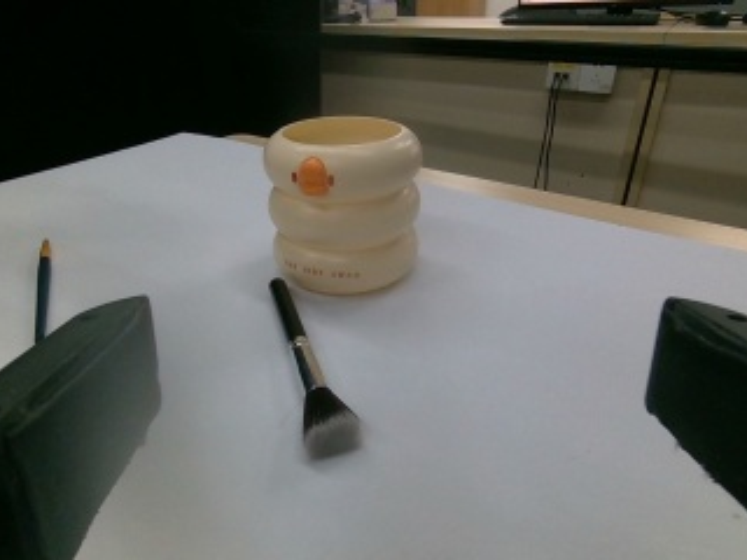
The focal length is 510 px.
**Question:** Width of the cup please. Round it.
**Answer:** 10 cm

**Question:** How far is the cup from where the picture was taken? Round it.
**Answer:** 30 cm

